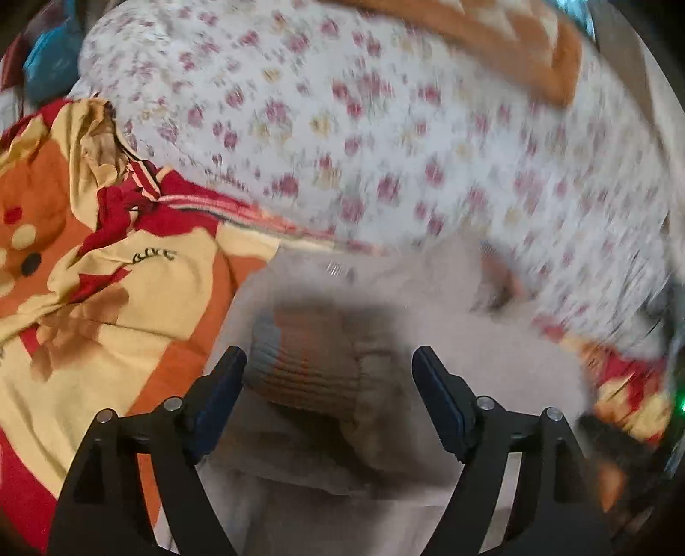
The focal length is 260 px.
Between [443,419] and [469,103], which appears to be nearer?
[443,419]

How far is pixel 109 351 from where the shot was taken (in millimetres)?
130

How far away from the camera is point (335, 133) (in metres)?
0.261

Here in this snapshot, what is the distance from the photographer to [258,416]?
0.390 feet

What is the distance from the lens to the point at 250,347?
0.143 m

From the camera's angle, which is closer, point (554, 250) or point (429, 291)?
point (429, 291)

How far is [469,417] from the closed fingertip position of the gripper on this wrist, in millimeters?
78

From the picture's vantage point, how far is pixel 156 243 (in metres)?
0.220

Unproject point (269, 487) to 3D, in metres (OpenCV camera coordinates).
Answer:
(-0.033, 0.111, 0.107)

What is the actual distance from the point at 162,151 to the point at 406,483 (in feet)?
1.379

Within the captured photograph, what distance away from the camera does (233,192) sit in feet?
0.958

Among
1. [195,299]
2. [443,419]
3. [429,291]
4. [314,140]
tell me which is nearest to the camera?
[443,419]

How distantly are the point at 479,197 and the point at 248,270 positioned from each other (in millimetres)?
270

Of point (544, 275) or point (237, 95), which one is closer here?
point (237, 95)

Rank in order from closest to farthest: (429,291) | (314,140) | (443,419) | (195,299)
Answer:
(443,419), (195,299), (429,291), (314,140)

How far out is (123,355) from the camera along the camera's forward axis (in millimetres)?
134

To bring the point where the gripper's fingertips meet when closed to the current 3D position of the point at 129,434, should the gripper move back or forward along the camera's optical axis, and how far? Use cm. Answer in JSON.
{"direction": "back", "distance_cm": 7.7}

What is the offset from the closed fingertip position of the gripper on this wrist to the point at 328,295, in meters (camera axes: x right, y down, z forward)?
(-0.001, -0.024, 0.062)

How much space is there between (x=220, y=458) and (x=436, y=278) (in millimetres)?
234

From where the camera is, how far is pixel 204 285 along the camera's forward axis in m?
0.198

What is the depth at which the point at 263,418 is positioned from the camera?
0.389 ft

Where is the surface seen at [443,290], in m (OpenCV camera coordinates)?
(0.110, 0.009, 0.240)

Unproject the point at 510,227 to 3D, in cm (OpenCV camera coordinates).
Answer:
(22.8, -6.7, 27.2)

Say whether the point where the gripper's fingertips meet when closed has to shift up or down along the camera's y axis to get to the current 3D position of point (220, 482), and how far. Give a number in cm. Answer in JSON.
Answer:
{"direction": "down", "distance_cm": 7.5}

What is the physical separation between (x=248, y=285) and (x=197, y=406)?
0.121m

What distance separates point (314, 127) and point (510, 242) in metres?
0.275

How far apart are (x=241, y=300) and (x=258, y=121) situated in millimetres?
219
